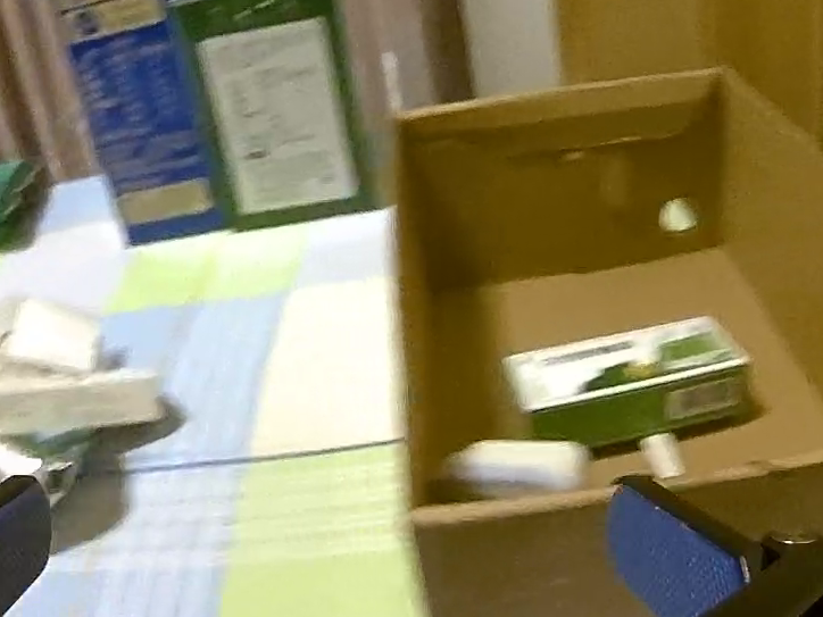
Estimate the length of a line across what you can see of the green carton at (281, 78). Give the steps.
Real size ~ 11.6 cm
Edges: (200, 92), (349, 67)
Apparent size = sqrt((349 - 200)**2 + (92 - 67)**2) = 151 px
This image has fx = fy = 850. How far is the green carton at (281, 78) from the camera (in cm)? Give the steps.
Depth = focal length * real size / apparent size = 850 * 11.6 / 151 = 65.3 cm
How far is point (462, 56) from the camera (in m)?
1.590
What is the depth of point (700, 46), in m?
0.779
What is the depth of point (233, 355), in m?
0.551
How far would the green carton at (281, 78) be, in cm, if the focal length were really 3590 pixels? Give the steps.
Depth = focal length * real size / apparent size = 3590 * 11.6 / 151 = 275.8 cm
